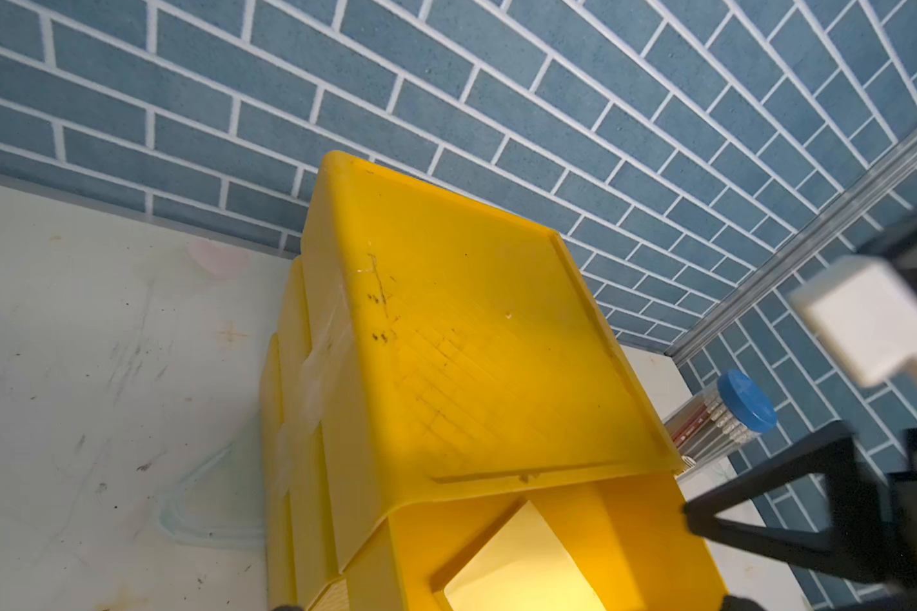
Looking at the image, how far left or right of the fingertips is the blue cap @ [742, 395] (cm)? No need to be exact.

Right by 23 cm.

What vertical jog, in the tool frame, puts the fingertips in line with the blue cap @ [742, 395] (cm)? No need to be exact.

Down by 13 cm.

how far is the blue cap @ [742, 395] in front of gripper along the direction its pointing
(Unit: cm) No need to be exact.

Around 31 cm.

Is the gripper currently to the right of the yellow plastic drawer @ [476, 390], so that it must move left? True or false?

True.

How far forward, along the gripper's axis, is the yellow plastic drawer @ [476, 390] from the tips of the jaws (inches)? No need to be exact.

Around 4 in.

